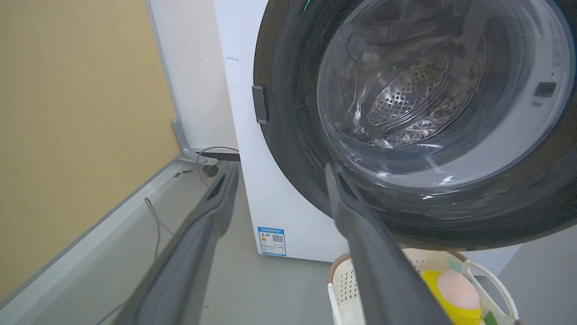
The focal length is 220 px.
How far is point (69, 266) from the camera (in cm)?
64.3
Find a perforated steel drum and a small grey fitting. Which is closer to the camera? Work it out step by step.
Perforated steel drum: pixel (405, 99), depth ~ 39.3 cm
Small grey fitting: pixel (260, 103), depth ~ 35.6 cm
Depths: 35.6 < 39.3
Closer: small grey fitting
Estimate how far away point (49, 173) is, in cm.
57.7
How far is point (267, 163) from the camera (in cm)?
45.5
